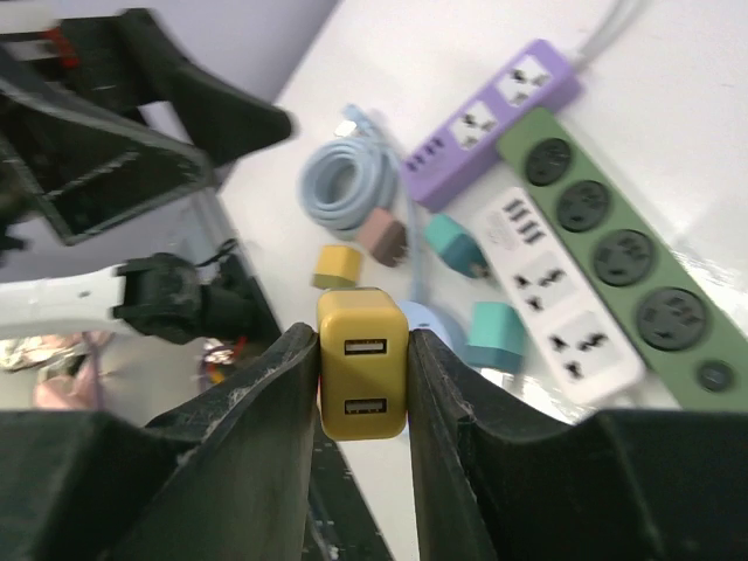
Query: Need depth of the teal plug located at (494, 345) from the camera.
Result: Roughly 30.6 centimetres.
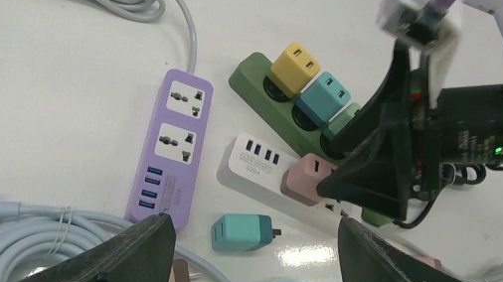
Query: Need depth of the teal plug located at (237, 232) from the camera.
Result: Roughly 33.5 centimetres.
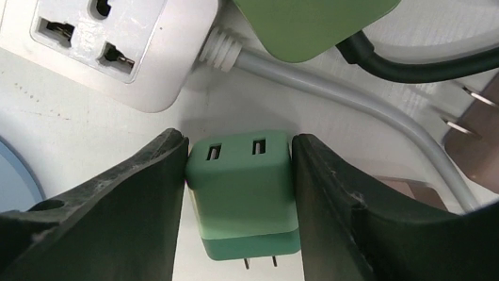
Query: Need depth of the green plug from the camera.
Result: Roughly 12.8 centimetres.
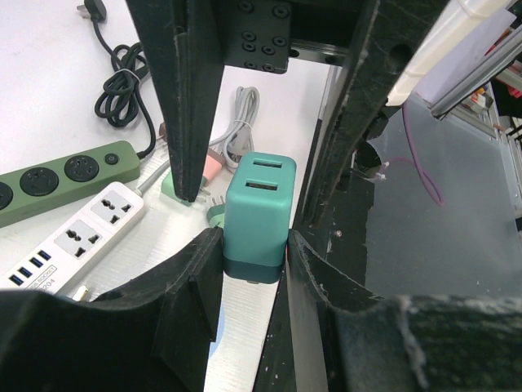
Query: Need depth of the teal charger from the camera.
Result: Roughly 12.1 centimetres.
